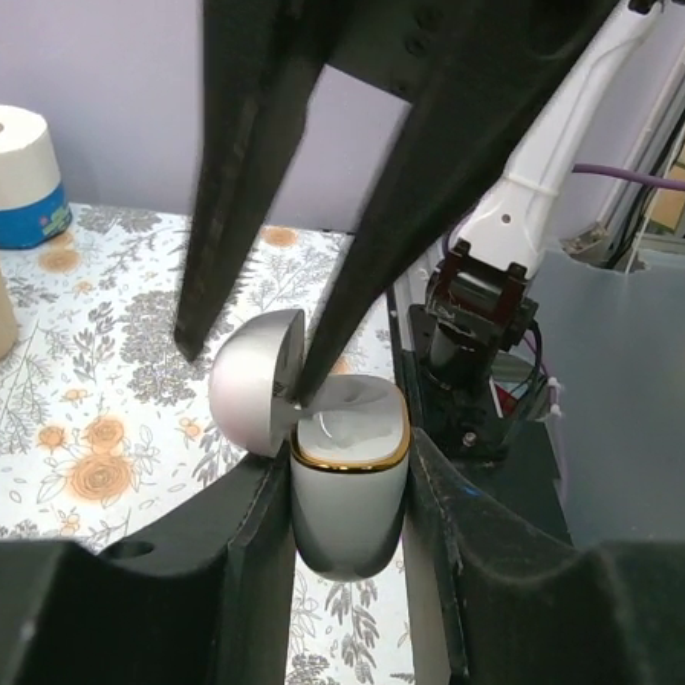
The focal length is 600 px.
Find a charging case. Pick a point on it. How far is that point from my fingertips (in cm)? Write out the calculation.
Where the fingertips would meet: at (350, 437), depth: about 14.9 cm
Charging case: at (349, 439), depth: about 10.9 cm
Ahead = object depth - fingertip depth = 10.9 - 14.9 = -4.0 cm
Right of the fingertips: about 0.0 cm
Down from the fingertips: about -0.4 cm
Distance = sqrt(ahead^2 + right^2 + down^2) = sqrt((-4.0)^2 + 0.0^2 + (-0.4)^2) = 4.0 cm
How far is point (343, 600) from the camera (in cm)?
40.9
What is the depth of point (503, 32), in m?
0.086
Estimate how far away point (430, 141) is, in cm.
9.4
